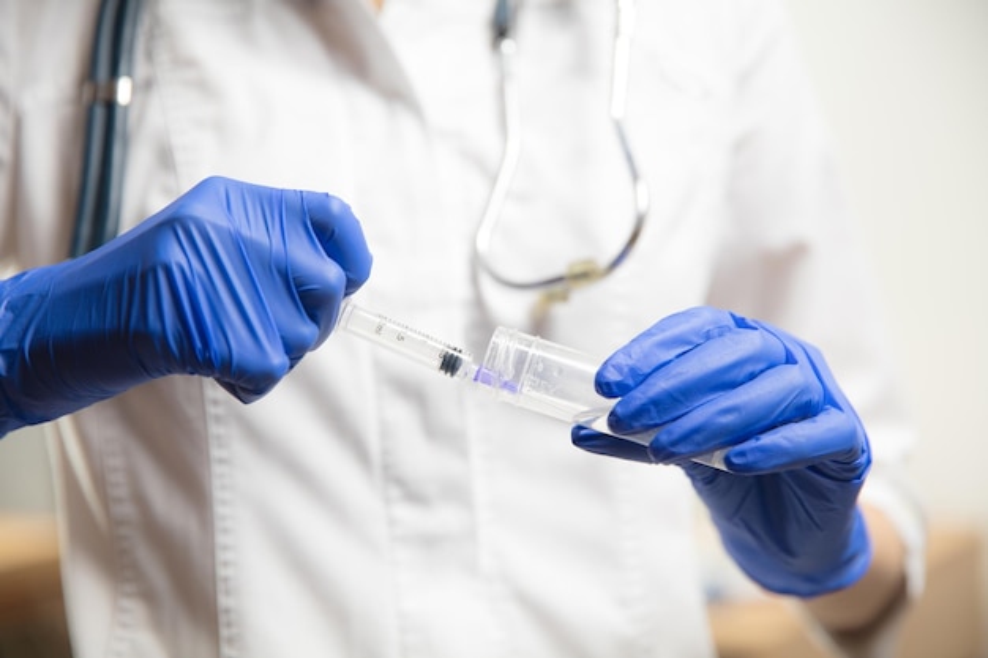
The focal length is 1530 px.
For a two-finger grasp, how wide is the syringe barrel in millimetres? About 11 mm.
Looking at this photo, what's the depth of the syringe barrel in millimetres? About 600 mm.
